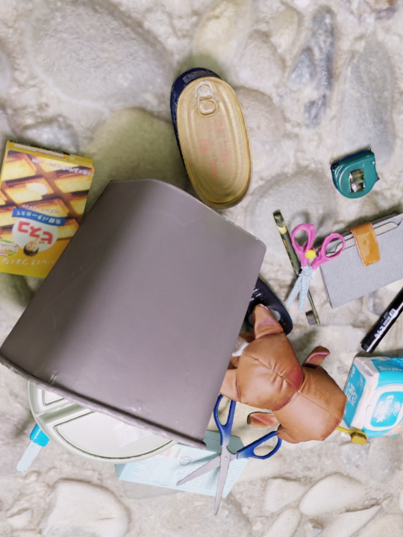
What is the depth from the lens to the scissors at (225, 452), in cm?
94.3
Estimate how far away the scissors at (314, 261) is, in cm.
87.0
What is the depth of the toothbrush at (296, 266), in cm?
88.6
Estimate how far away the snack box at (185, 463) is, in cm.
95.1
